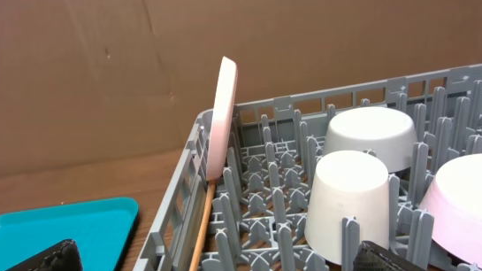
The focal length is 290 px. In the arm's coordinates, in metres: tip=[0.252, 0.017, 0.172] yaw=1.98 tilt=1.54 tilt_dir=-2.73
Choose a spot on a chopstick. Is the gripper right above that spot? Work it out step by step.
Chopstick: pixel (199, 240)
Spot straight below the gripper: below the picture
Offset right in the picture ≈ -0.050 m
Offset up in the picture ≈ 0.169 m
Picture right, in the arm's axes = (cos(yaw), sin(yaw)) = (cos(1.98), sin(1.98)) = (-0.398, 0.917)
Picture up, in the arm's axes = (-sin(yaw), cos(yaw)) = (-0.917, -0.398)
Move = offset right * picture right + offset up * picture up = -0.050 * (-0.398, 0.917) + 0.169 * (-0.917, -0.398) = (-0.135, -0.113) m
Target = tip + move = (0.252, 0.017) + (-0.135, -0.113) = (0.117, -0.096) m
Length of the move = sqrt((-0.135)^2 + (-0.113)^2) = 0.176 m
Lined up (within 0.02 m)? 0.176 >= 0.02, so no
